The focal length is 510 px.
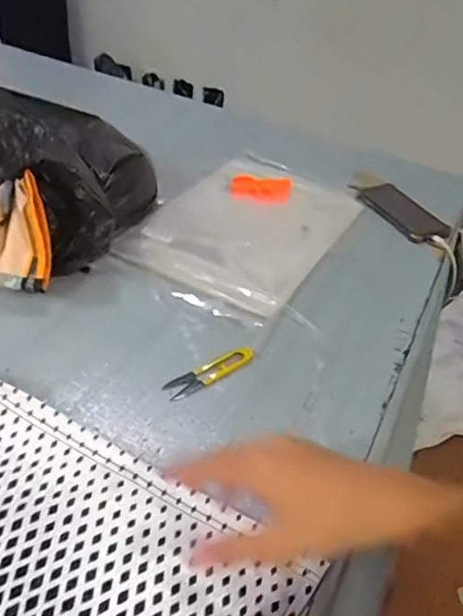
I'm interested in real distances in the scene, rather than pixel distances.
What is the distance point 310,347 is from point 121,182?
37.0 cm

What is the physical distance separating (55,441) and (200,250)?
580 mm

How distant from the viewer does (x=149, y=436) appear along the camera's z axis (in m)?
0.496

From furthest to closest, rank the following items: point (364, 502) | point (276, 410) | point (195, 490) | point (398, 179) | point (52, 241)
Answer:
point (398, 179), point (52, 241), point (276, 410), point (195, 490), point (364, 502)

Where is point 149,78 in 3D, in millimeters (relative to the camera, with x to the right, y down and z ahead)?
(-365, -1027, 2343)

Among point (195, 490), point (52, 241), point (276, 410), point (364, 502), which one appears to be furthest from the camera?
point (52, 241)

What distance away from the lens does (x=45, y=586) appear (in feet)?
1.251

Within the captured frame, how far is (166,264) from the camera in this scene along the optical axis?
69.1 cm

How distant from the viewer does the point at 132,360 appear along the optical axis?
561 millimetres

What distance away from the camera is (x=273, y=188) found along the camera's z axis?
0.900 metres

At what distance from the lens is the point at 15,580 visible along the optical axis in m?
0.384

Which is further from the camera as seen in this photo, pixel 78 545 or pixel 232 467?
pixel 78 545

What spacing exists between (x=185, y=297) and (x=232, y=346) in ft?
0.333

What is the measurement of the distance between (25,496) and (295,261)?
2.066 ft

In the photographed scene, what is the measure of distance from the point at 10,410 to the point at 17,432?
0.080ft

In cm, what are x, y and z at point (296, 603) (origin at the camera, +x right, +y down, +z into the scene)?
(4.9, 22.2, 37.9)

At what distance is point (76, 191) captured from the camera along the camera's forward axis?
673 millimetres

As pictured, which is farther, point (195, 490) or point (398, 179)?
point (398, 179)

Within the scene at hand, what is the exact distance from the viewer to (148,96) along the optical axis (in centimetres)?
152.3

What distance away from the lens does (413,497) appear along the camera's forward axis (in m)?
0.320

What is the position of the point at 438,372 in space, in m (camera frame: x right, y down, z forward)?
(0.612, 0.190, 1.501)

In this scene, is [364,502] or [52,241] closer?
[364,502]

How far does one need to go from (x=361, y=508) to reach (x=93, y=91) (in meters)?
1.564
